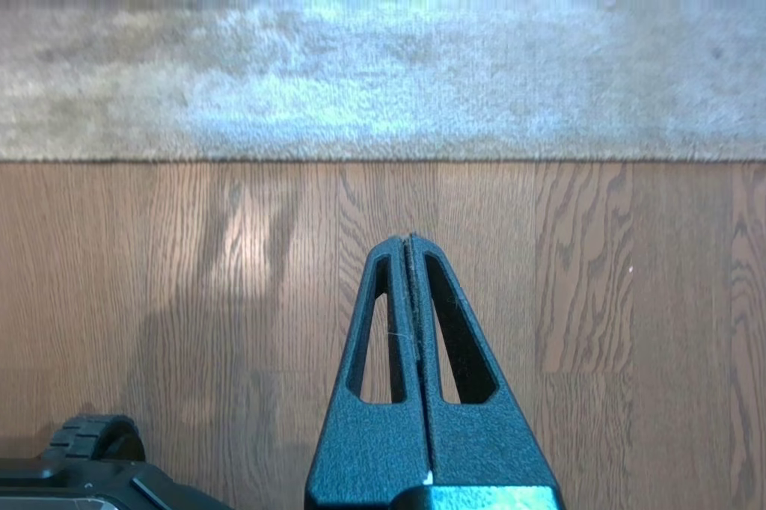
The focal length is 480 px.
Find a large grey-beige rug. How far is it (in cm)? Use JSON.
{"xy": [316, 79], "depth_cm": 60.7}
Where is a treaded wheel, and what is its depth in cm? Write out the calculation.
Pixel: (93, 436)
Edge pixels: (52, 436), (139, 438)
Apparent span = sqrt((139 - 52)**2 + (438 - 436)**2) = 87 px
Actual span ~ 9.5 cm
Distance = focal length * actual span / apparent span = 480 * 9.5 / 87 = 52.4 cm
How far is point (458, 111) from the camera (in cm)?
60.3
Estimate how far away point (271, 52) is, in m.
0.608
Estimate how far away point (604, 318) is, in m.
0.602
